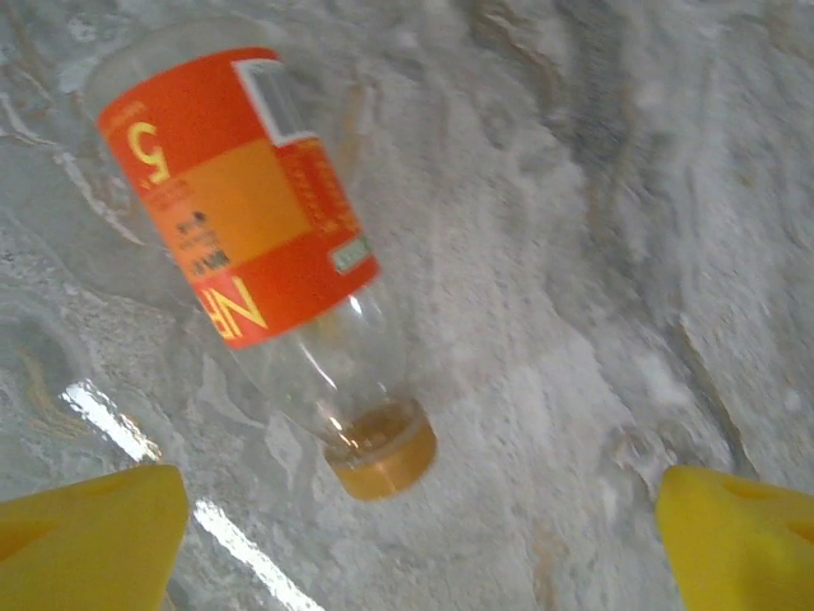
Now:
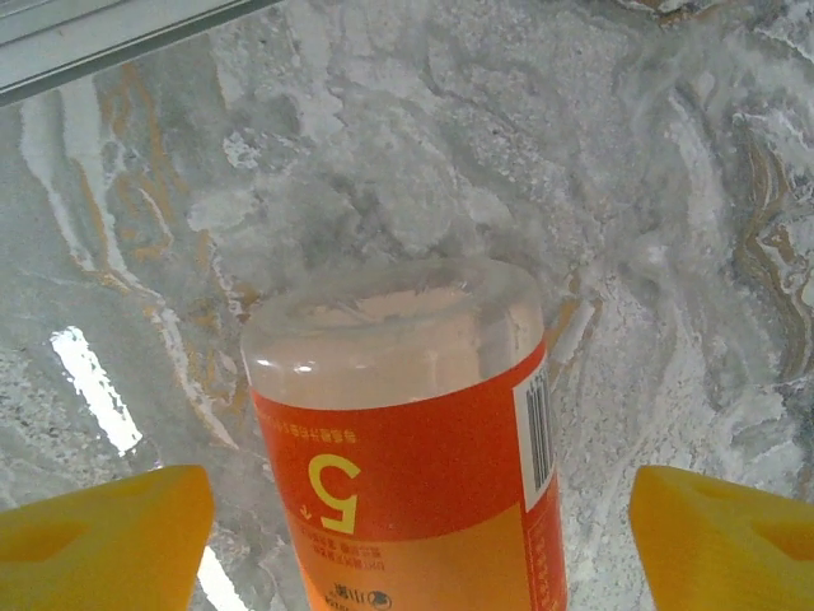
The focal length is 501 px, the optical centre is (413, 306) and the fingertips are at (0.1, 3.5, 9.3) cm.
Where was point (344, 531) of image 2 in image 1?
[164, 178]
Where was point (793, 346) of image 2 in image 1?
[541, 88]
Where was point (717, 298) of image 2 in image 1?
[468, 63]
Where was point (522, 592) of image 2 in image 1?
[291, 201]
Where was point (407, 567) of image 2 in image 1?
[204, 185]
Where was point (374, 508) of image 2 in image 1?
[171, 149]
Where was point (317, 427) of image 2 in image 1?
[122, 109]
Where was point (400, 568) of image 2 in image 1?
[200, 187]
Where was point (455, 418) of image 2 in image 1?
[196, 78]
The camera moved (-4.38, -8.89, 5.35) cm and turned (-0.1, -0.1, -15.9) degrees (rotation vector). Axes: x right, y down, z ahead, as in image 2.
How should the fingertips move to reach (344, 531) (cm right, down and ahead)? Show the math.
Match in image 1: (164, 178)
Lens distortion: small
With the camera's turn undone = (164, 178) rotated by (0.1, 0.1, 15.9) degrees = (210, 114)
Parallax in y = 114 - 531 = -417 px
Pixels from centre = 114 - 306 = -192 px
Depth = (focal length * move down - pixels from centre * move ahead) / parallax = (501 * (-8.89) - (-192) * 5.35) / (-417) = (-4453.89 - (-1027.2)) / (-417) = -3426.69 / (-417) = 8.2 cm
Right of the camera = (x - centre x) * depth / focal length = (344 - 413) * 8.2 / 501 = -1.1 cm
Down from the camera = (y - centre y) * depth / focal length = (531 - 306) * 8.2 / 501 = 3.7 cm
Offset = (right, down, depth) - fingertips = (-1.1, 3.7, 8.2) - (0.1, 3.5, 9.3) = (-1.2, 0.2, -1.1) cm
Is that point where the fingertips would close? yes
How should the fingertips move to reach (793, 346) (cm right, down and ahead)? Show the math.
Match in image 1: (541, 88)
Lens distortion: small
With the camera's turn undone = (541, 88) rotated by (0.1, 0.1, 15.9) degrees = (597, 130)
Parallax in y = 130 - 346 = -216 px
Pixels from centre = 130 - 306 = -176 px
Depth = (focal length * move down - pixels from centre * move ahead) / parallax = (501 * (-8.89) - (-176) * 5.35) / (-216) = (-4453.89 - (-941.6)) / (-216) = -3512.29 / (-216) = 16.3 cm
Right of the camera ~ 12.6 cm
Down from the camera ~ 1.3 cm
Offset = (right, down, depth) - fingertips = (12.6, 1.3, 16.3) - (0.1, 3.5, 9.3) = (12.5, -2.2, 7.0) cm
Is that point where the fingertips would close? no
